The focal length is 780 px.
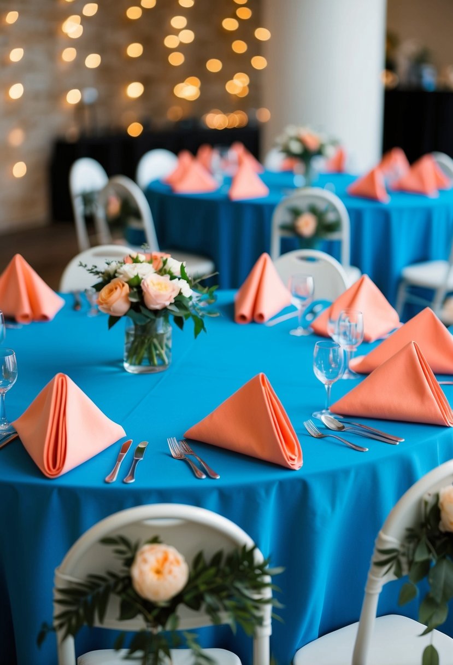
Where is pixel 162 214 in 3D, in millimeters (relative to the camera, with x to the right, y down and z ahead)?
(-418, -763, 5047)

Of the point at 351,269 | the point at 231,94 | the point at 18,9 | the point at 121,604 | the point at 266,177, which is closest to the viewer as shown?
the point at 121,604

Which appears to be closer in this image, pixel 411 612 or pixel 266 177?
pixel 411 612

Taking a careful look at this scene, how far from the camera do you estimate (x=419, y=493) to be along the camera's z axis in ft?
4.63

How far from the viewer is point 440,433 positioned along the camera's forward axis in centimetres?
180

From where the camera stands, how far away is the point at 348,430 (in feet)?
5.97

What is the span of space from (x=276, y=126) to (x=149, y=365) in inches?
202

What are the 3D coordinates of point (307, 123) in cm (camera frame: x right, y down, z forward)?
(70, -181, 676)

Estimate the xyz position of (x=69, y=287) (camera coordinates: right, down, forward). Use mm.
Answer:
(-637, -182, 3152)

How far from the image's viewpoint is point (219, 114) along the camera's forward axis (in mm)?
10945

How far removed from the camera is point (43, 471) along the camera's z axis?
161 cm

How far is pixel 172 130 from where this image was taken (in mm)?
9227

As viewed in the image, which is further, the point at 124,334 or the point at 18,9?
the point at 18,9

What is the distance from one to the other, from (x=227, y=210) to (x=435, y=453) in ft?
9.97

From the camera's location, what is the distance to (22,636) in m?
1.70

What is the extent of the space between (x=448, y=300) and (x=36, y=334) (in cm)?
287

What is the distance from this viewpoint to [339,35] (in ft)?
21.1

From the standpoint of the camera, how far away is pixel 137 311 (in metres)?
2.03

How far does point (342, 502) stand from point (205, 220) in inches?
128

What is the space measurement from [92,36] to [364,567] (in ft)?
27.2

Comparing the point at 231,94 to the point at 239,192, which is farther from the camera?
the point at 231,94

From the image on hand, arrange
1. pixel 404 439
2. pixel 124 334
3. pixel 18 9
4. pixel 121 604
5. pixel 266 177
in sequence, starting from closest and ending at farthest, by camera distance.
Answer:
pixel 121 604 → pixel 404 439 → pixel 124 334 → pixel 266 177 → pixel 18 9

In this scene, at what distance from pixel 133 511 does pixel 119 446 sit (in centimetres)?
47
